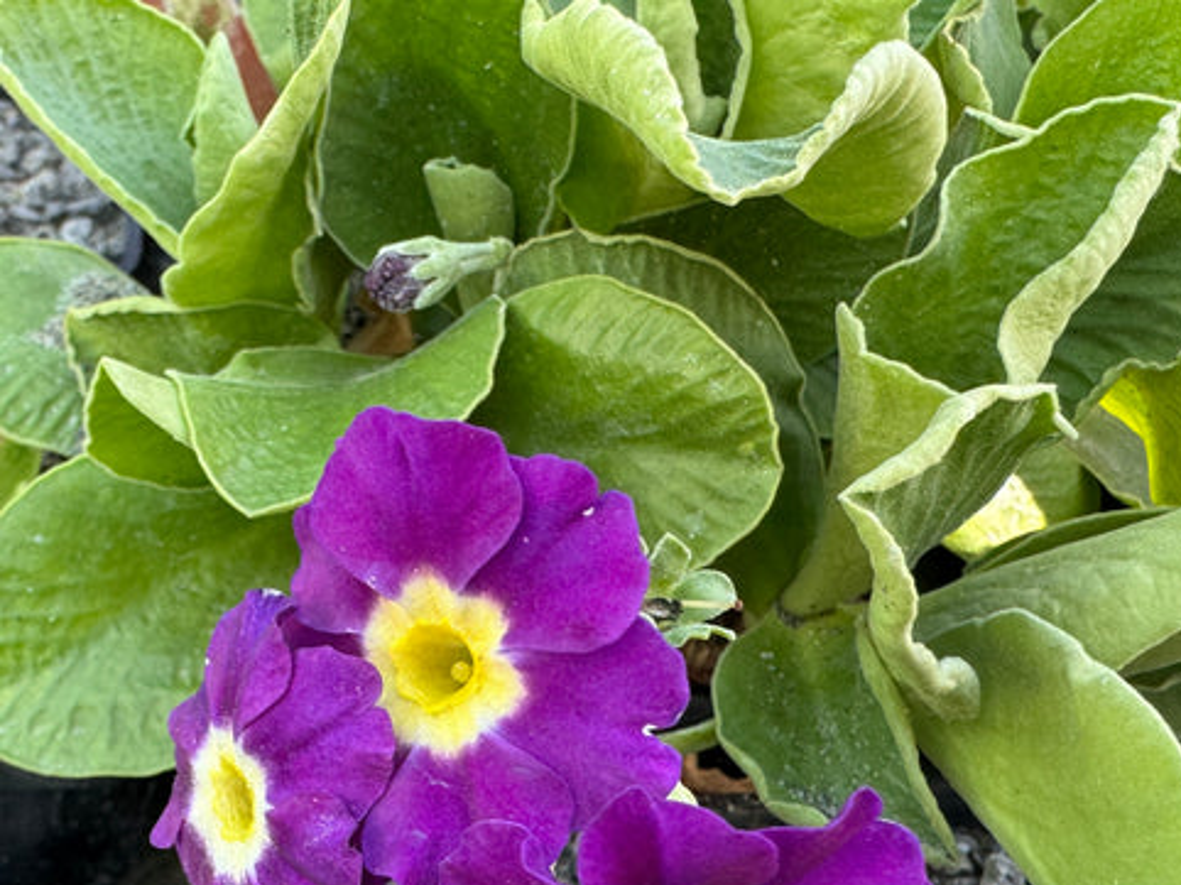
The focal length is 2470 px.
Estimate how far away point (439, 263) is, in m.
0.206
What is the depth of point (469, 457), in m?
0.177
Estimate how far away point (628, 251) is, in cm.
21.3
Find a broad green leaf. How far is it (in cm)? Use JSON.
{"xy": [1101, 854], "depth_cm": 17.5}
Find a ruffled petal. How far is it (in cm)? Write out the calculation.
Pixel: (403, 511)
Edge pixels: (292, 582), (503, 447)
Size in the image = √((503 − 292)² + (582 − 447)²) = 250 px
Physical size ≈ 1.8 cm
Distance = focal length × physical size / size in the image = 2470 × 1.8 / 250 = 17.8 cm
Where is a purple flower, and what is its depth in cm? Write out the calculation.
Pixel: (488, 628)
Edge pixels: (381, 408), (581, 824)
Size in the image = √((581 − 381)² + (824 − 408)²) = 462 px
Physical size ≈ 3.4 cm
Distance = focal length × physical size / size in the image = 2470 × 3.4 / 462 = 18.2 cm
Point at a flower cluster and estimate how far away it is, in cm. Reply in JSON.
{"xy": [483, 790], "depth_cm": 18.0}
